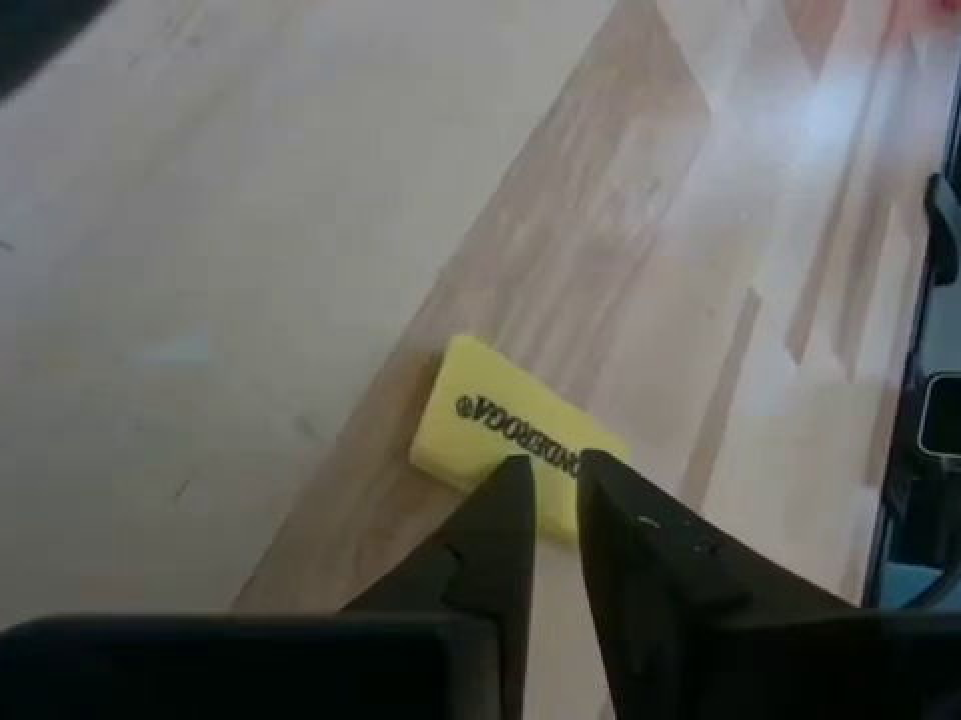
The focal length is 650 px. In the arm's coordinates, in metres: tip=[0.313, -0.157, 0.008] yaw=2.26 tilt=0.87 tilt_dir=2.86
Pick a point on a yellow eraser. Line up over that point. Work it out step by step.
Yellow eraser: at (499, 417)
Spot straight below the gripper: (488, 474)
Error right in the image ≈ -0.004 m
Error up in the image ≈ 0.011 m
Image right, in the arm's axes = (cos(yaw), sin(yaw)) = (cos(2.26), sin(2.26)) = (-0.636, 0.772)
Image up, in the arm's axes = (-sin(yaw), cos(yaw)) = (-0.772, -0.636)
Move = error right * image right + error up * image up = -0.004 * (-0.636, 0.772) + 0.011 * (-0.772, -0.636) = (-0.006, -0.010) m
Goal = tip + move = (0.313, -0.157) + (-0.006, -0.010) = (0.307, -0.167) m
Distance to move = sqrt((-0.006)^2 + (-0.010)^2) = 0.012 m
Already lined up (within 0.02 m)? 0.012 < 0.02, so yes
